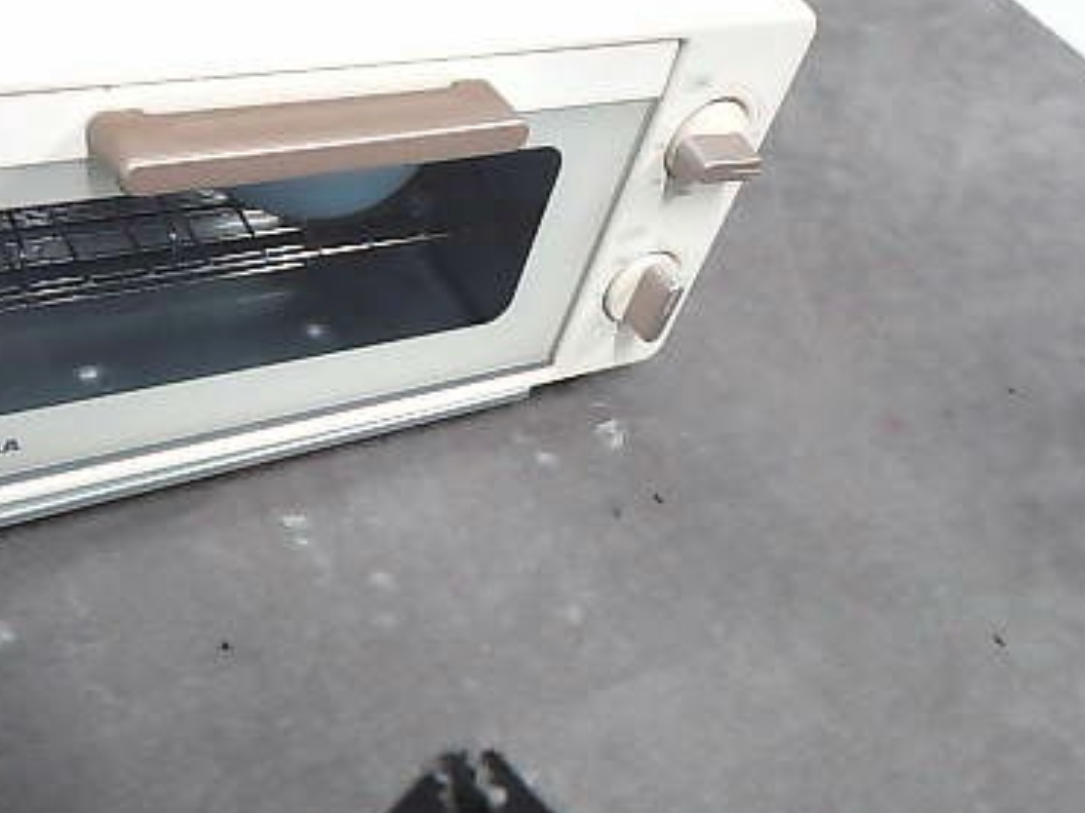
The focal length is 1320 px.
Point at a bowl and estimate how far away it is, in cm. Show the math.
Location: (346, 194)
Endpoints: (251, 206), (399, 188)
Size in the image = sqrt((399 - 251)^2 + (206 - 188)^2) = 149 px
Actual size ≈ 5.5 cm
Depth = focal length * actual size / size in the image = 1320 * 5.5 / 149 = 48.7 cm
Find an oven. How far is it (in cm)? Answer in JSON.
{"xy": [217, 150], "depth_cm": 37.6}
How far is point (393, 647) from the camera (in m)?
0.519
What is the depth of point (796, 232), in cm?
77.5
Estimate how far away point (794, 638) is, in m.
0.573
